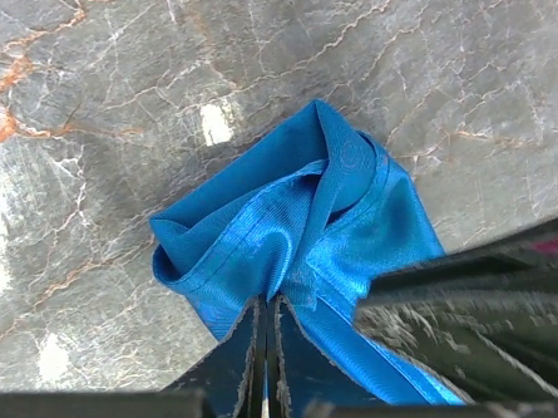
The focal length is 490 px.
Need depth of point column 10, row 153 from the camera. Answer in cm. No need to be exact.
14 cm.
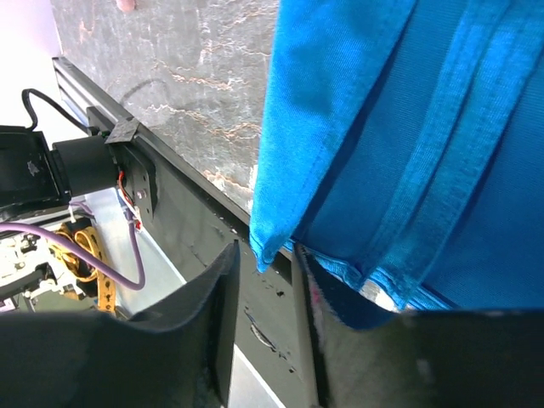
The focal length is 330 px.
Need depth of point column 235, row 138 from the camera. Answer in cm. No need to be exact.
20 cm.
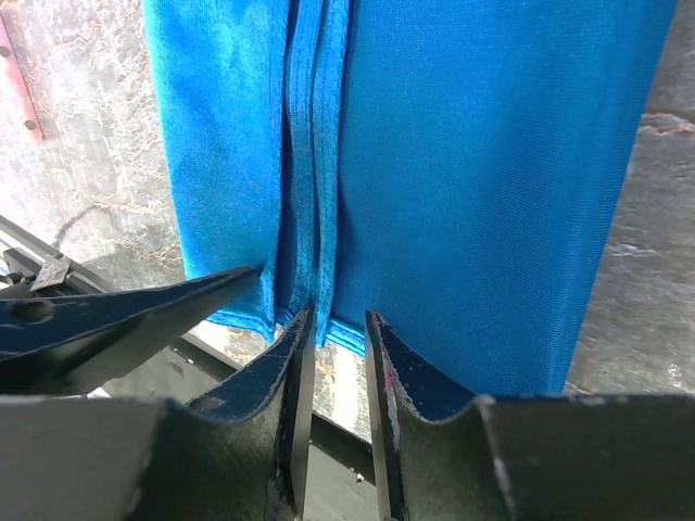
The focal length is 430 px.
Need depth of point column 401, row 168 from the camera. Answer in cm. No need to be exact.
12 cm.
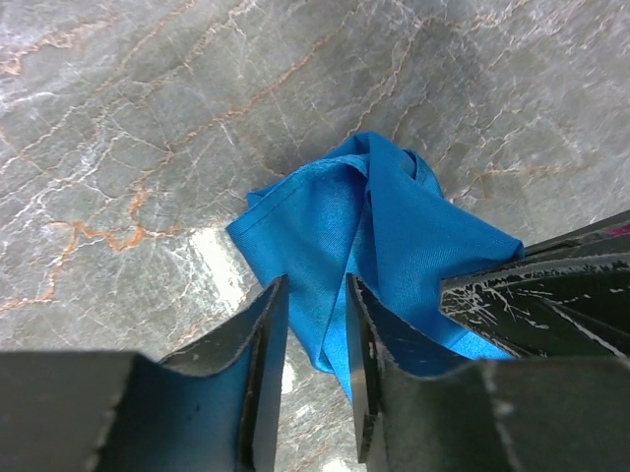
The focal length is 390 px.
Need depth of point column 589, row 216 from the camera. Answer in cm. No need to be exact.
19 cm.
